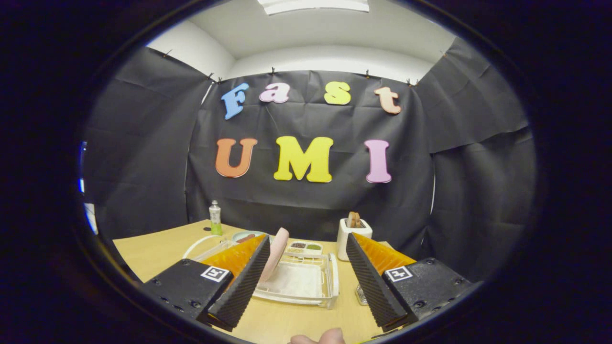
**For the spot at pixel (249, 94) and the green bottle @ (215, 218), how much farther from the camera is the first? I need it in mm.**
313

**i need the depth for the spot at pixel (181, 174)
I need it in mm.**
832

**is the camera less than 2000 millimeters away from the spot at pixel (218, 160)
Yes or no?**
Yes

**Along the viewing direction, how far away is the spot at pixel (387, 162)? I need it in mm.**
848

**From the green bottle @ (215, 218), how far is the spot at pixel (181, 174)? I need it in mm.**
589

